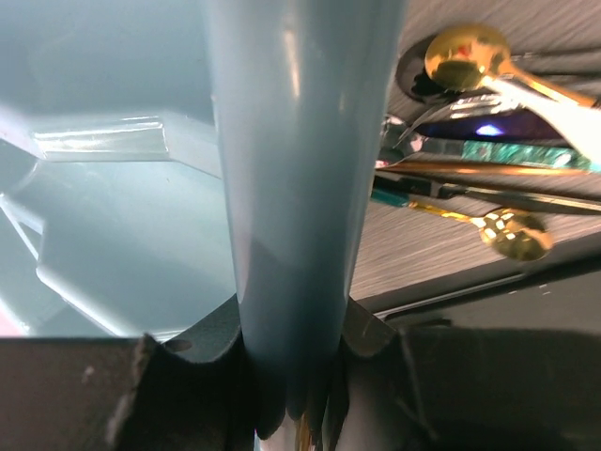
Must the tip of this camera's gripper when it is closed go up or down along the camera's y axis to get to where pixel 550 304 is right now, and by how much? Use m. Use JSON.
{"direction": "down", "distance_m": 0.042}

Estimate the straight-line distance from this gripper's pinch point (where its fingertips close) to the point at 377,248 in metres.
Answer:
0.207

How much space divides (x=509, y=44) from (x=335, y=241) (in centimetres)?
22.6

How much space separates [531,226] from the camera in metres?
0.253

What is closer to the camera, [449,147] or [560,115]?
[560,115]

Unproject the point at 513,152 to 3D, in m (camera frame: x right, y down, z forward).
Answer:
(0.137, -0.049, 0.237)

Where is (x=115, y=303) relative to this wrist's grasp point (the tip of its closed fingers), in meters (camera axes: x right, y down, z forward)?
(-0.094, 0.021, 0.041)

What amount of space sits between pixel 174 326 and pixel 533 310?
0.276 m

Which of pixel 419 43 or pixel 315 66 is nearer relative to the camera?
pixel 315 66

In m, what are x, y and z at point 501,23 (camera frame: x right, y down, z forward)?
(0.119, -0.121, 0.216)

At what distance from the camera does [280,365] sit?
74 millimetres

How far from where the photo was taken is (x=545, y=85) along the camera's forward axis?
0.209 meters

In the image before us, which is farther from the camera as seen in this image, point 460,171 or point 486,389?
point 460,171

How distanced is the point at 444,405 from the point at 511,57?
25.2 centimetres

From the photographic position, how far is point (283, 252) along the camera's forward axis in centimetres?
6.3

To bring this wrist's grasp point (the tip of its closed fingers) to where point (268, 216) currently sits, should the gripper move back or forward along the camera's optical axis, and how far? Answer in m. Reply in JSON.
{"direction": "back", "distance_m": 0.088}

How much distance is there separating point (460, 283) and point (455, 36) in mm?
199

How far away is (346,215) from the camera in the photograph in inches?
2.46

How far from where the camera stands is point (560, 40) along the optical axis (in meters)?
0.207

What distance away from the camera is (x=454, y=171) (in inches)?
10.48

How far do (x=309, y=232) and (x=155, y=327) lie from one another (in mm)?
150

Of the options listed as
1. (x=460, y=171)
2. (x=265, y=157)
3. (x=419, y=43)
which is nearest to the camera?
(x=265, y=157)

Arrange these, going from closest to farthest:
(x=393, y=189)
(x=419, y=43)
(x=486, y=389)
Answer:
(x=486, y=389) < (x=419, y=43) < (x=393, y=189)

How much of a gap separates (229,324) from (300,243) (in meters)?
0.036

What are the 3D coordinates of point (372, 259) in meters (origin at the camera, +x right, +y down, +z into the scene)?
(0.068, 0.031, 0.352)

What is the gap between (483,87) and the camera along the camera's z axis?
224 mm

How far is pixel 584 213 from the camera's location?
0.243 meters
